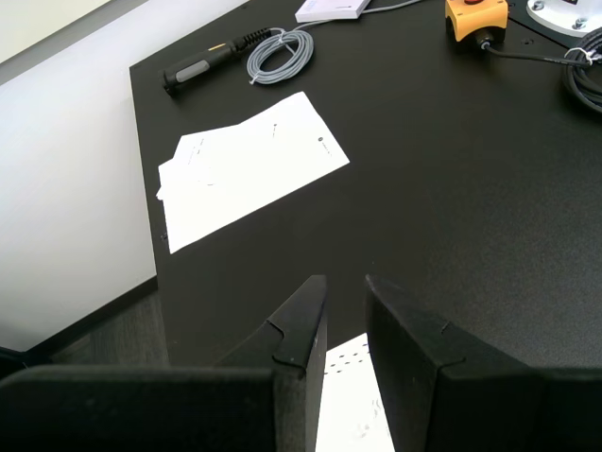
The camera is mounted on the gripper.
what is distance of pixel (584, 38) to the camera
Answer:
474 mm
What's the range from the camera to pixel (334, 351)?
Answer:
382 mm
which is deeper pixel (68, 262) or pixel (456, 366)
Answer:
Pixel (68, 262)
Guess how far pixel (532, 240) is from the lens.
Answer:
379 mm
For this image, is the camera closer to pixel (348, 401) or not, when compared with pixel (108, 120)? (yes/no)
Answer:
Yes
